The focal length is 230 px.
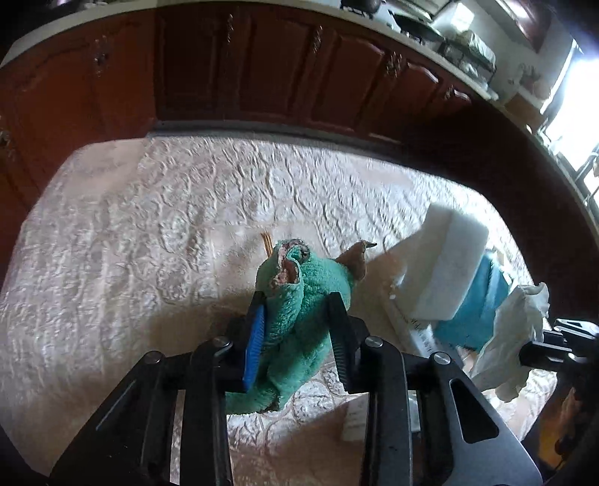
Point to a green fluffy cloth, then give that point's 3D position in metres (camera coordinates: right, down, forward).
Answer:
[300,298], at (0.002, 0.027, 0.118)

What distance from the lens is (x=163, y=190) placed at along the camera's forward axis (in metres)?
0.20

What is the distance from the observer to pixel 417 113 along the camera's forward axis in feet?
3.64

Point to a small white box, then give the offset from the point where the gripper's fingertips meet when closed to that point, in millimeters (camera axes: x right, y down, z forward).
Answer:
(359, 414), offset (48, 93, 8)

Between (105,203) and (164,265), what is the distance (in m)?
0.11

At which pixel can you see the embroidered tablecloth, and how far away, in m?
(150,243), 0.171 m

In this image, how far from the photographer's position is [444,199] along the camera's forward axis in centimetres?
32.9

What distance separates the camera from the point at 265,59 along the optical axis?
0.80 metres

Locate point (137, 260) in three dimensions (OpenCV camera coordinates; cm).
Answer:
(-13.3, 1.1, 16.0)

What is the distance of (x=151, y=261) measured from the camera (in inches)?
6.44

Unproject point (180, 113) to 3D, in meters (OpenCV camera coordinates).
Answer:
(-0.601, -0.690, 0.940)

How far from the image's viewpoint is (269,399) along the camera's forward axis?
0.10 metres

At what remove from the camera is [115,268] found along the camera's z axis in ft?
0.49

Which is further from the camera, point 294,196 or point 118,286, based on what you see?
point 294,196

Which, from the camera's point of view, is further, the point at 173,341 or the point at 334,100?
the point at 334,100

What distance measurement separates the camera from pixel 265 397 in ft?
0.33

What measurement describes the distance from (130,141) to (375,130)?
4.429 ft

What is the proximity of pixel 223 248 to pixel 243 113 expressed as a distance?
43.96 inches

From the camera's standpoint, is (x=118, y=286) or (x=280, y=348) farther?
(x=118, y=286)

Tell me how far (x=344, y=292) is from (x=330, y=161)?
0.681 ft
